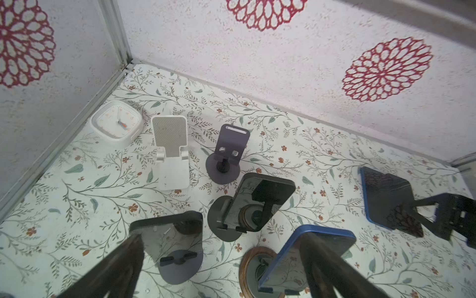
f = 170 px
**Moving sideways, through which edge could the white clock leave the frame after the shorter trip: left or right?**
left

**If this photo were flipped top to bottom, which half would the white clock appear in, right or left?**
left

